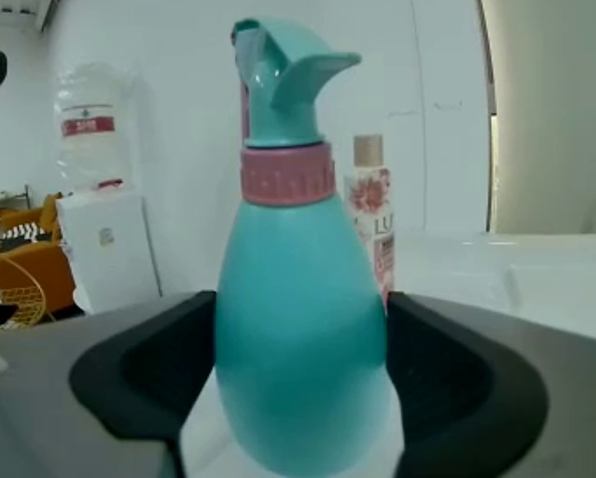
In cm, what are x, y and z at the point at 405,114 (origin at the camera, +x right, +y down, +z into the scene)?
(17.1, -18.8, 36.2)

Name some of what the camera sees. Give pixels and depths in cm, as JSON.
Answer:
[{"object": "pink collar", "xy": [290, 177], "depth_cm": 6.9}]

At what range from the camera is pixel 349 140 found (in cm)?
42.9

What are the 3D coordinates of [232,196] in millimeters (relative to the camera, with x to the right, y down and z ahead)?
(-165, -103, 646)

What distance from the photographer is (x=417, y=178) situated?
393 millimetres

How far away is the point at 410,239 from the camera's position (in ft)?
1.389

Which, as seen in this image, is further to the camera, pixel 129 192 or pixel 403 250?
pixel 129 192

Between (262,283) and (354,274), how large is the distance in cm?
2.8

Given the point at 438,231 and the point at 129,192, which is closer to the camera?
the point at 438,231

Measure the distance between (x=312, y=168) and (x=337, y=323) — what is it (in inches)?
1.80

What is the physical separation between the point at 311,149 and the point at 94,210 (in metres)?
1.026

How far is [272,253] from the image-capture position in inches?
2.97

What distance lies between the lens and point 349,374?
8.7 cm

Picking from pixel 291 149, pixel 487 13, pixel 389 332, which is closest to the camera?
pixel 291 149

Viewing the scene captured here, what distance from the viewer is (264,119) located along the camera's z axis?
6.7 cm

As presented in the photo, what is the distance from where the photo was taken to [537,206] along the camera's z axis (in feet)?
1.400

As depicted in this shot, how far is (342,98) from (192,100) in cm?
44.7

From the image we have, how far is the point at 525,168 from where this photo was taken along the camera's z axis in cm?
41.3
